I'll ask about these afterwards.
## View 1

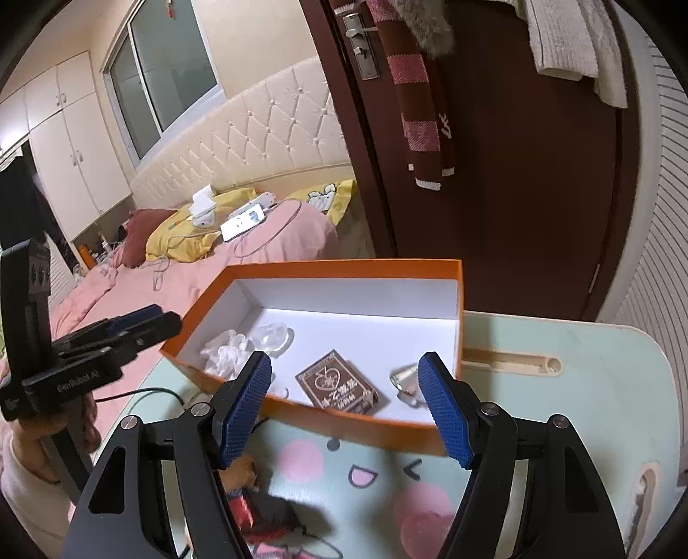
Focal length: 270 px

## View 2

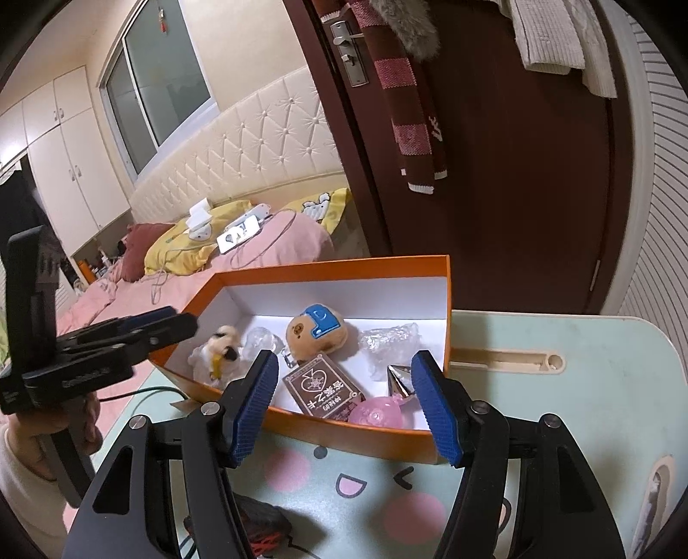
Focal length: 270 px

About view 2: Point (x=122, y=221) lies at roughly 60 in from the camera.
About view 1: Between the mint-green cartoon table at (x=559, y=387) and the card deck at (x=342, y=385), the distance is 7 in.
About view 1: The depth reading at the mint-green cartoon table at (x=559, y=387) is 6 in.
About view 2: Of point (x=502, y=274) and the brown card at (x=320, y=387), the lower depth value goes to the brown card at (x=320, y=387).
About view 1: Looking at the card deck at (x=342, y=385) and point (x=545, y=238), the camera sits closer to the card deck at (x=342, y=385).
